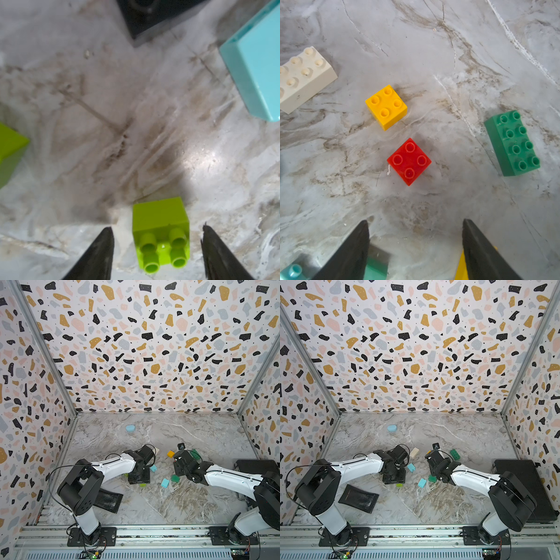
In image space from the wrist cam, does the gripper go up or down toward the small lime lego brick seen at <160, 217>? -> Up.
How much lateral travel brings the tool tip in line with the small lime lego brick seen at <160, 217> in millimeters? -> 1mm right.
